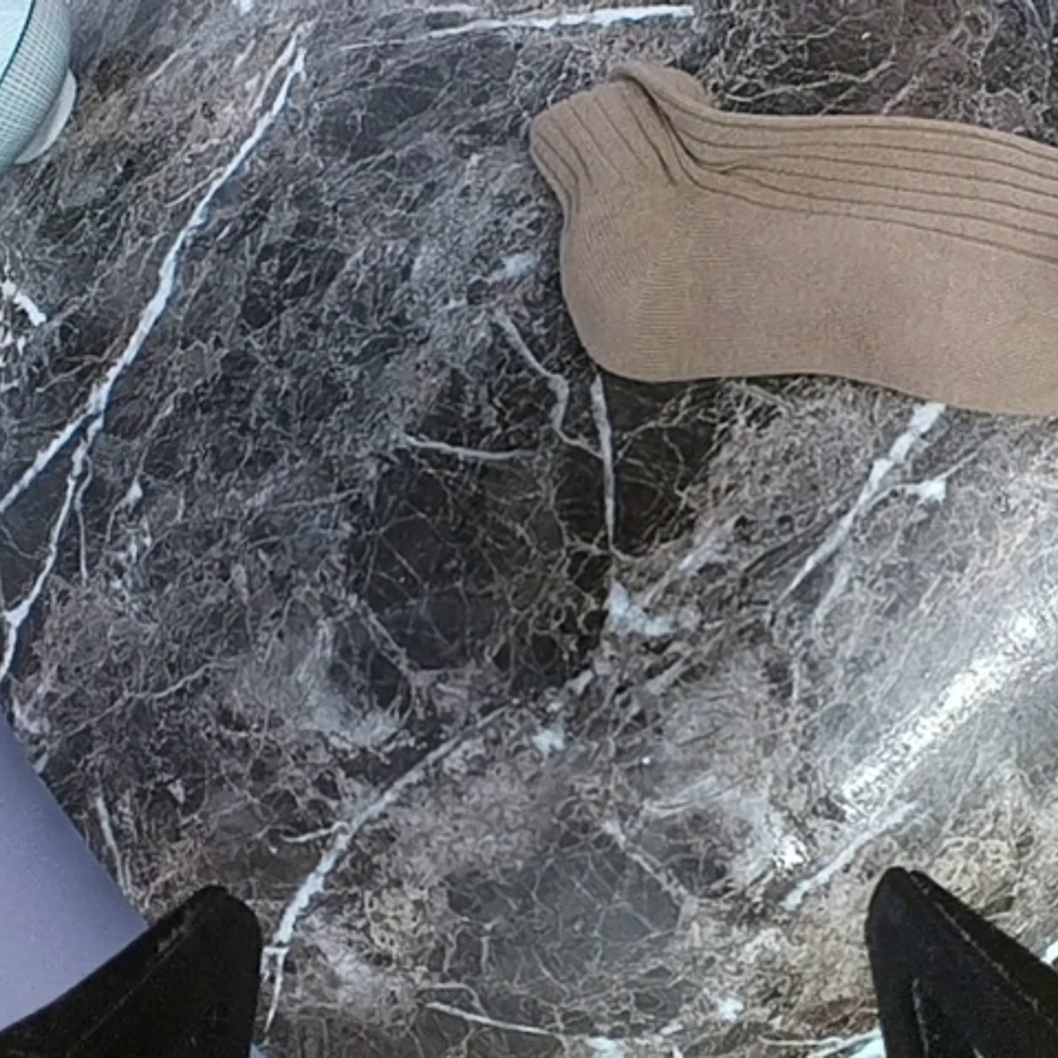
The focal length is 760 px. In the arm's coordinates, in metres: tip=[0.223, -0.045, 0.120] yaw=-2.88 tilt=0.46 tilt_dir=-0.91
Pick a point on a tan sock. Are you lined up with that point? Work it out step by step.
Tan sock: at (946, 263)
Spot straight below the gripper: (639, 729)
Offset right in the image ≈ 0.080 m
Offset up in the image ≈ 0.117 m
Image right, in the arm's axes = (cos(yaw), sin(yaw)) = (cos(-2.88), sin(-2.88)) = (-0.966, -0.259)
Image up, in the arm's axes = (-sin(yaw), cos(yaw)) = (0.259, -0.966)
Move = offset right × image right + offset up × image up = 0.080 × (-0.966, -0.259) + 0.117 × (0.259, -0.966) = (-0.047, -0.134) m
New position = tip + move = (0.223, -0.045) + (-0.047, -0.134) = (0.176, -0.179) m
Length of the move = √((-0.047)² + (-0.134)²) = 0.142 m
Lined up (within 0.02 m)? 0.142 ≥ 0.02, so no
